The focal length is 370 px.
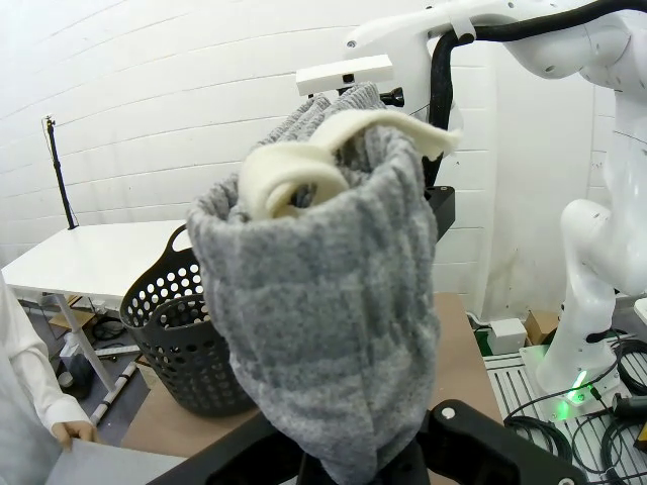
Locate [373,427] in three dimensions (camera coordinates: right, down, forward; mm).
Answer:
(11, 39, 72)

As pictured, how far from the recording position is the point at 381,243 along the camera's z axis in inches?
2.46

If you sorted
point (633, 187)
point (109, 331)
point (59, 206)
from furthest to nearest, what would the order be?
point (109, 331) > point (59, 206) > point (633, 187)

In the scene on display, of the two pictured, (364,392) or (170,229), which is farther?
(170,229)

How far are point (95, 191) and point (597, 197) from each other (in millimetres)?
2633

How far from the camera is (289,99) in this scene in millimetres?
1507

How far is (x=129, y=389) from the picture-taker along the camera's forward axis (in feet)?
5.565

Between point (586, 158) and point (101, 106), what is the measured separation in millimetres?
2402

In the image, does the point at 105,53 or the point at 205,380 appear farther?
the point at 105,53

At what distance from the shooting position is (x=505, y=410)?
61.4cm

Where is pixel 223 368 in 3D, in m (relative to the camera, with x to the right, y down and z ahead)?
(-0.134, 0.166, 0.469)

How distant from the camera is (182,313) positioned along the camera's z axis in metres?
0.620

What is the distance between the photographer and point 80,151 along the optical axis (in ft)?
5.394

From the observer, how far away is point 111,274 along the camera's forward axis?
1003 mm

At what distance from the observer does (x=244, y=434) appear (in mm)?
85

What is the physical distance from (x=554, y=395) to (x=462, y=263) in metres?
1.139

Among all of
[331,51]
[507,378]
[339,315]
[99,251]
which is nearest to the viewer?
[339,315]

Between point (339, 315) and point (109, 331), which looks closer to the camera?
point (339, 315)

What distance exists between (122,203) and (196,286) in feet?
4.624

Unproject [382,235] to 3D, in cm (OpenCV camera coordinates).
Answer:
(1.0, -0.2, 6.2)

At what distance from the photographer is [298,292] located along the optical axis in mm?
60

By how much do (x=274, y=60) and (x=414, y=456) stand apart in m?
1.636

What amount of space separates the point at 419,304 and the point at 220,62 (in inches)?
66.47
